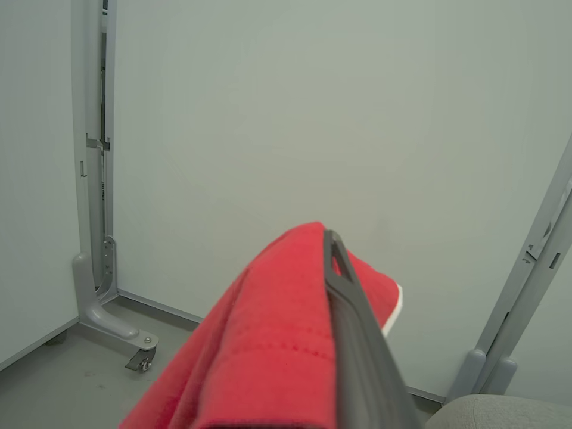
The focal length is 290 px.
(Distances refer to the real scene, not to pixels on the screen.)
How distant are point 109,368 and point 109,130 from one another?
1.855ft

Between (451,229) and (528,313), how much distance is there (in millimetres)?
240

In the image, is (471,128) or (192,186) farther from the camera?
(192,186)

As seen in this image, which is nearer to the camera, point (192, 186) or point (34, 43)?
point (34, 43)

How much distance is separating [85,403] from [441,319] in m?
0.773

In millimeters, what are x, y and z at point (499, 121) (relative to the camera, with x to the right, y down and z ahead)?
(384, -168, 489)

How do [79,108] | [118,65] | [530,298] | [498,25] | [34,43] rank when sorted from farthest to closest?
[118,65] → [79,108] → [530,298] → [34,43] → [498,25]

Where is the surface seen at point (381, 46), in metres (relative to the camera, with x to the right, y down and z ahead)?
(0.169, -0.298, 0.501)

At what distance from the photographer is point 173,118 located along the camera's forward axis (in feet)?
2.190

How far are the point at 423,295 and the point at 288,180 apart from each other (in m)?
0.385

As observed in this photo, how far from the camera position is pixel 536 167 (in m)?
0.492

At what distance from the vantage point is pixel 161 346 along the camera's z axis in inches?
31.11

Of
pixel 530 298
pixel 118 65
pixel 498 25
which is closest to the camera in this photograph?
pixel 498 25

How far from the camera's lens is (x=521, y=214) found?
0.518 metres

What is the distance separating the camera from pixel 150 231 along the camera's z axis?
2.546ft

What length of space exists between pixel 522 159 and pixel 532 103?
9.9 centimetres

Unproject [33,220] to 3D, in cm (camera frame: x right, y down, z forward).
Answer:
(-48.1, 1.2, 57.8)

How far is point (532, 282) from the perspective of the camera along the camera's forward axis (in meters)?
0.539

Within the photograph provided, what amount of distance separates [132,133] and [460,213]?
748 millimetres

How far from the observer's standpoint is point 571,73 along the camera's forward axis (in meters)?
0.437

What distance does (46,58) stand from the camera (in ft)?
1.696

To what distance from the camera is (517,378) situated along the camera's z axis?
0.587 m

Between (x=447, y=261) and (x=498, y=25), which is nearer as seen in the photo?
(x=498, y=25)
